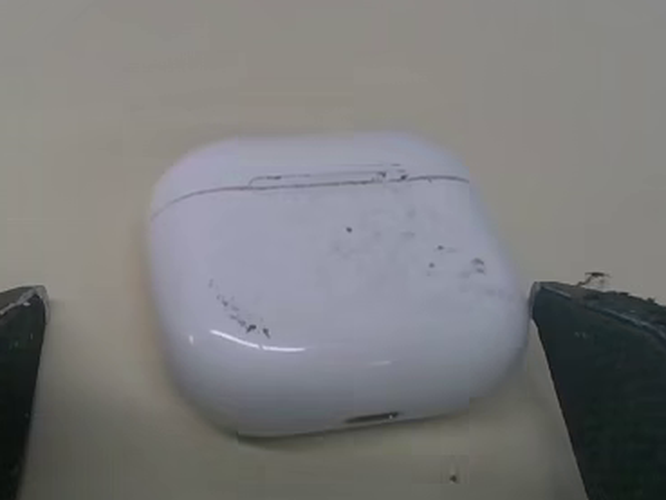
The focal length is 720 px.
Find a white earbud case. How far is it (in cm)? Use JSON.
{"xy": [331, 280], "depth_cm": 9.1}
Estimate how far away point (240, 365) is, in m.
0.084
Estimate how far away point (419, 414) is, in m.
0.093
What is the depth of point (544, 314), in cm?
9.3
